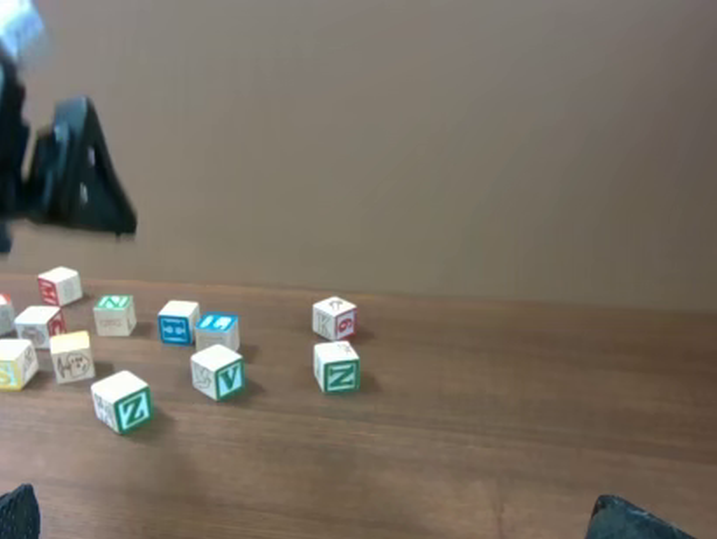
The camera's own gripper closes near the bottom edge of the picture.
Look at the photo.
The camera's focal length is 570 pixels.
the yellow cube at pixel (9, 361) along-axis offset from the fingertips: 320 mm
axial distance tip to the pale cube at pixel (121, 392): 272 mm
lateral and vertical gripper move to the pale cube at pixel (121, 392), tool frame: 138 mm left, 148 mm down
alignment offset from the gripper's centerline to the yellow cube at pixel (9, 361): 244 mm left, 150 mm down
